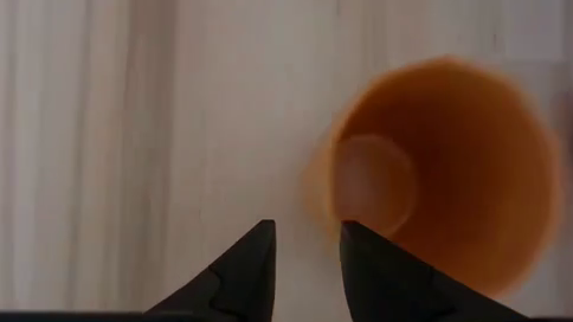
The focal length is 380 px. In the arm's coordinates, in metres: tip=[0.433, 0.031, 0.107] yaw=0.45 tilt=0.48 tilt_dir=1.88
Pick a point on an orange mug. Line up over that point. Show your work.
Orange mug: pixel (452, 172)
Going straight down, the gripper lands at: (282, 233)
Offset right in the picture ≈ 0.083 m
Offset up in the picture ≈ 0.030 m
Picture right, in the arm's axes = (cos(yaw), sin(yaw)) = (cos(0.45), sin(0.45)) = (0.900, 0.435)
Picture up, in the arm's axes = (-sin(yaw), cos(yaw)) = (-0.435, 0.900)
Move = offset right · picture right + offset up · picture up = 0.083 · (0.900, 0.435) + 0.030 · (-0.435, 0.900) = (0.062, 0.063) m
Target = tip + move = (0.433, 0.031) + (0.062, 0.063) = (0.495, 0.094) m
Length of the move = √(0.062² + 0.063²) = 0.088 m
Already lined up (within 0.02 m)? 0.088 ≥ 0.02, so no
